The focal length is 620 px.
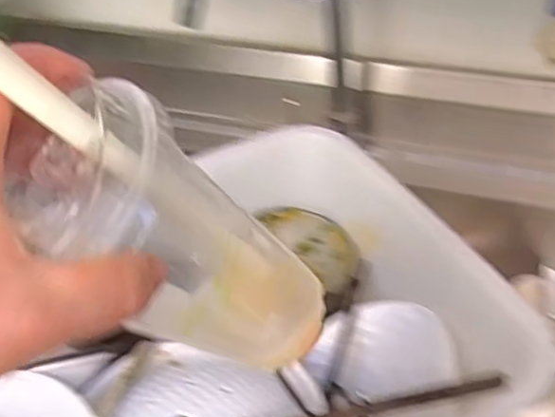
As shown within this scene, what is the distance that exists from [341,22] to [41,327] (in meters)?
0.667

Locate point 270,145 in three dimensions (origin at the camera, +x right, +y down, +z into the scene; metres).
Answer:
(-0.005, -0.066, 0.674)

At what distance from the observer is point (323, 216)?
70.6 centimetres

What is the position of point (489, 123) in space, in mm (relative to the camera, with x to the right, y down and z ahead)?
(344, -135, 994)

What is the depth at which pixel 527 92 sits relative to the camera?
87.0 cm

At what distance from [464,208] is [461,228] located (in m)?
0.035

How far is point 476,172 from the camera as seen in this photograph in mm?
1015

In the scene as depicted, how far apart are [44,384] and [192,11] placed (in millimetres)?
450

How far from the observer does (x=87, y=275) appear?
7.75 inches

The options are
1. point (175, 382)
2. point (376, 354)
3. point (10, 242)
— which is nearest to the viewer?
point (10, 242)

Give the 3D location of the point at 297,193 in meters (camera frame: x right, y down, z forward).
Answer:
(0.024, -0.016, 0.701)

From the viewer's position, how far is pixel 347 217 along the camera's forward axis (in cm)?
69.4

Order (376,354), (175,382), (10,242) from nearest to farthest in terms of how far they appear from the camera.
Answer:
(10,242)
(175,382)
(376,354)

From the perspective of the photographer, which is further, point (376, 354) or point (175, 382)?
point (376, 354)

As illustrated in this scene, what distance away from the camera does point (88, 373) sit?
596mm

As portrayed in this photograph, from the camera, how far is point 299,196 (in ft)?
2.307

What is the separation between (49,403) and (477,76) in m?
0.689

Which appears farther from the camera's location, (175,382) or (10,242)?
(175,382)

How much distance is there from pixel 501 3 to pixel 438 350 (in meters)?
0.484

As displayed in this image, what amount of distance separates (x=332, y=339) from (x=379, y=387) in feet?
0.225

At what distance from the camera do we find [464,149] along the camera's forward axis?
1.016m

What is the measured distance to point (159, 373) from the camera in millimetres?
594
